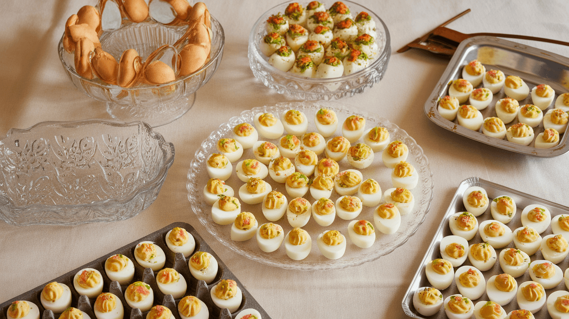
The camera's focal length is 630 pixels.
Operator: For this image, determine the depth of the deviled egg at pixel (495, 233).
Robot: 86.4cm
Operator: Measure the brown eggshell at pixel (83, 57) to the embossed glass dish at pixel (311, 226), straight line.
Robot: 42.0cm
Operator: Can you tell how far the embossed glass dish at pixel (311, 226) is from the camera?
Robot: 89.3cm
